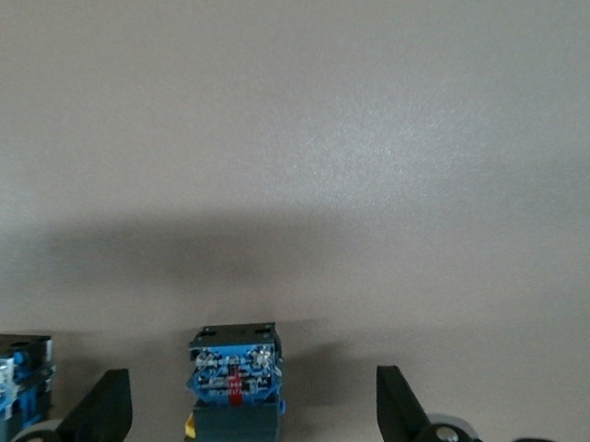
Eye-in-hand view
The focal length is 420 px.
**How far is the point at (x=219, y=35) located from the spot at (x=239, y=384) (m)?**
0.145 m

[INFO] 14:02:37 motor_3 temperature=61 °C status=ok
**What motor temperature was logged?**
61 °C

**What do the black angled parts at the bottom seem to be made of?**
They seem to be made of black plastic.

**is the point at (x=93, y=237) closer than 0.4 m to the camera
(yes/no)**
Yes

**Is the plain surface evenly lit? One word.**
No

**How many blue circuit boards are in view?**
Two

